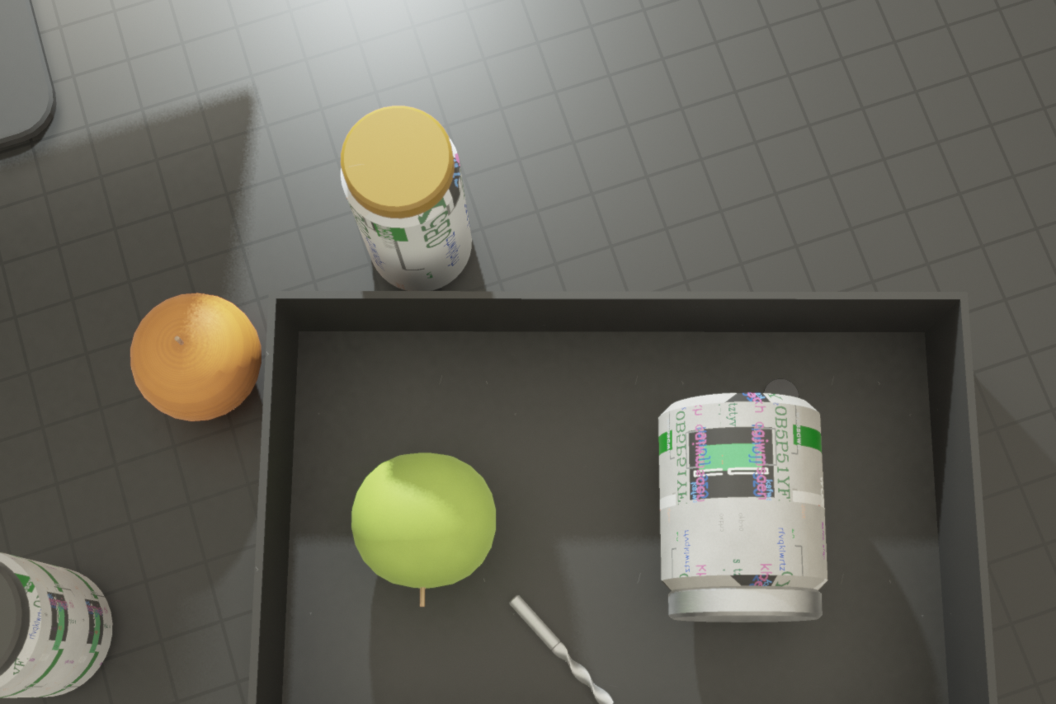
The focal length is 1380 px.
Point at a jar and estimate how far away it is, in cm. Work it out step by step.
Location: (407, 197)
Endpoints: (354, 216), (462, 180)
Apparent size = √((462 - 354)² + (216 - 180)²) = 114 px
Real size ≈ 5.9 cm
Depth = focal length · real size / apparent size = 1380 · 5.9 / 114 = 71.4 cm
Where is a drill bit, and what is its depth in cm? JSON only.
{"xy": [558, 647], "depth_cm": 77.1}
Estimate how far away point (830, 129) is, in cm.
85.2
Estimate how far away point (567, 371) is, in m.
0.81
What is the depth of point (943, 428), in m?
0.78
